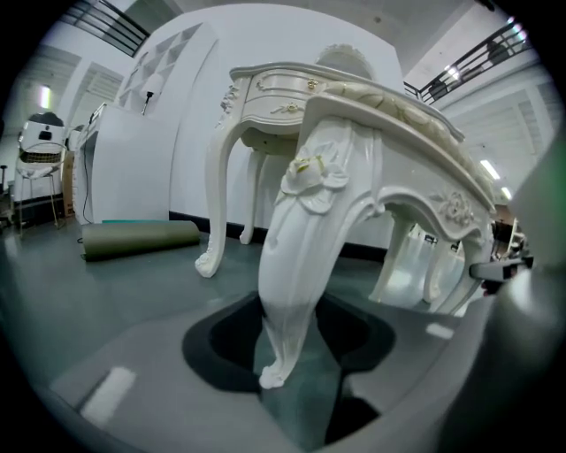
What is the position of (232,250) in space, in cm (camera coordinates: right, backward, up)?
(-29.5, -69.9, -14.9)

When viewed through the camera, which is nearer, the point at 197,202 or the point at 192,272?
the point at 192,272

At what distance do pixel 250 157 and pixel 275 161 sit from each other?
15.3 centimetres

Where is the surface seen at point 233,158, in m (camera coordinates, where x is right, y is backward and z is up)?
(-0.352, -0.807, 0.433)

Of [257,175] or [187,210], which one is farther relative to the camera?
[187,210]

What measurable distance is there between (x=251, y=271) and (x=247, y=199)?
437mm

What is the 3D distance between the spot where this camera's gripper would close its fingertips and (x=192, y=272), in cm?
49.5

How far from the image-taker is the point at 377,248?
2.707 feet

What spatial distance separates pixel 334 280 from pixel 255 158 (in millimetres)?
748

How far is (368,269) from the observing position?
26.38 inches

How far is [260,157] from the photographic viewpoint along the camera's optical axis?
27.79 inches

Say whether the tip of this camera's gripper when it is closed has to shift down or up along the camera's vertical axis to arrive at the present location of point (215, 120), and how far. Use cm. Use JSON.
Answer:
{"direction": "up", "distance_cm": 80.0}

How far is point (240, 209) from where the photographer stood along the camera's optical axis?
0.877m

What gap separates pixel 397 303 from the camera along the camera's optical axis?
0.353m

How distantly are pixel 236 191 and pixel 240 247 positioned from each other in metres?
0.371

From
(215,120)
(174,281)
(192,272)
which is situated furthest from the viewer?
(215,120)

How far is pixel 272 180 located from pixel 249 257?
0.477m

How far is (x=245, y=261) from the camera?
1.923 ft

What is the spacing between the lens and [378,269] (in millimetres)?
665

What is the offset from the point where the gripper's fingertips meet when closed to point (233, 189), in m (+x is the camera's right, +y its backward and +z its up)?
(-0.364, -0.744, 0.283)

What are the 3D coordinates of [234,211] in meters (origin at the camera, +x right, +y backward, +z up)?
(-0.351, -0.885, 0.088)

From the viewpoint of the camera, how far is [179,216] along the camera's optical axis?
3.060 ft

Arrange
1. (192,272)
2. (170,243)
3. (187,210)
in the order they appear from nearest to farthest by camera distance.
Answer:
1. (192,272)
2. (170,243)
3. (187,210)

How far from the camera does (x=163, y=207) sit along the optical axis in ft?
2.704

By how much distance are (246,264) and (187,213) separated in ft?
2.534

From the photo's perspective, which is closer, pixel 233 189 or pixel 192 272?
pixel 192 272
